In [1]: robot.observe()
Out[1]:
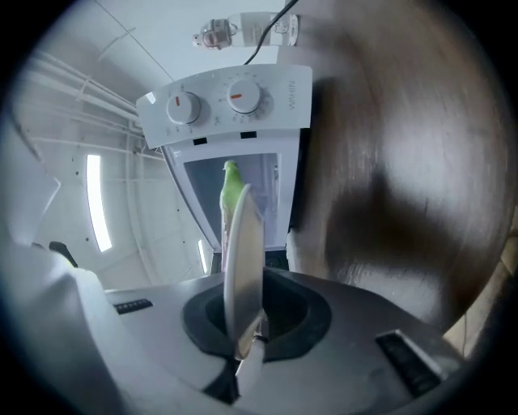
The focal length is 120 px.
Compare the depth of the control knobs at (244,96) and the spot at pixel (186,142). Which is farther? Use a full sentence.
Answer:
As for the control knobs at (244,96) and the spot at pixel (186,142), the farther away is the spot at pixel (186,142).
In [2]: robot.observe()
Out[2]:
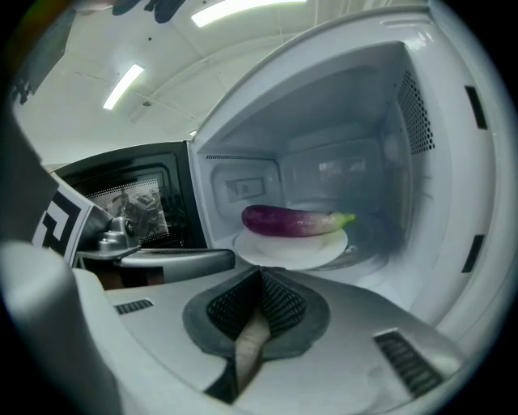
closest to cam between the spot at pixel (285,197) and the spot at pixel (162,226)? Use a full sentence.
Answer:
Between the spot at pixel (285,197) and the spot at pixel (162,226), the one that comes first in depth is the spot at pixel (162,226).
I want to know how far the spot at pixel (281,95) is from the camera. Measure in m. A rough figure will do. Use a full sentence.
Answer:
The depth of the spot at pixel (281,95) is 0.08 meters.
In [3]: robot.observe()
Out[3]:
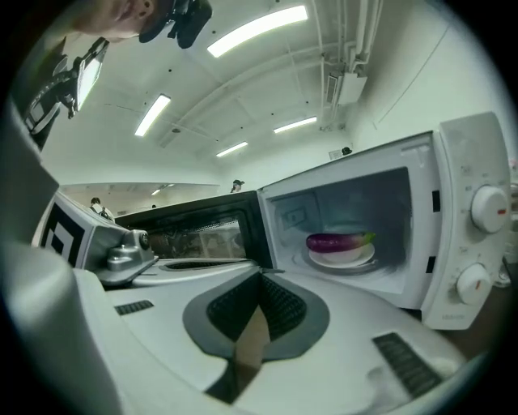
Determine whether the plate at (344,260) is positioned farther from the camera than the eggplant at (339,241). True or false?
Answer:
False.
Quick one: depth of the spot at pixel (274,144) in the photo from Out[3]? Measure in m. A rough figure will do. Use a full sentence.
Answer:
In camera coordinates, the spot at pixel (274,144) in the photo from Out[3] has a depth of 4.30 meters.
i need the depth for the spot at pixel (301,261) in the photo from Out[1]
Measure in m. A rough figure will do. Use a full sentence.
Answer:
The estimated depth of the spot at pixel (301,261) in the photo from Out[1] from the camera is 0.27 meters.
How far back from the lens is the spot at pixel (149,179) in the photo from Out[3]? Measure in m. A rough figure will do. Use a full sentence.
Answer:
The spot at pixel (149,179) in the photo from Out[3] sits 2.88 meters from the camera.
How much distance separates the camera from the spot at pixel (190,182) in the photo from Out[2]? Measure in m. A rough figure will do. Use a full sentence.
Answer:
The spot at pixel (190,182) in the photo from Out[2] has a depth from the camera of 0.21 meters.
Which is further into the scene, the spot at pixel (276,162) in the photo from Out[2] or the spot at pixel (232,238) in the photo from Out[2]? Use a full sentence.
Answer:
Comparing the spot at pixel (276,162) in the photo from Out[2] with the spot at pixel (232,238) in the photo from Out[2], the object at greater depth is the spot at pixel (276,162) in the photo from Out[2].
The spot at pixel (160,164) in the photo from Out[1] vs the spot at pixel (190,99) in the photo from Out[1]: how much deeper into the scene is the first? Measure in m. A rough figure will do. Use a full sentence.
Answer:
Behind the spot at pixel (190,99) in the photo from Out[1], at a greater camera distance, sits the spot at pixel (160,164) in the photo from Out[1], by 2.48 meters.
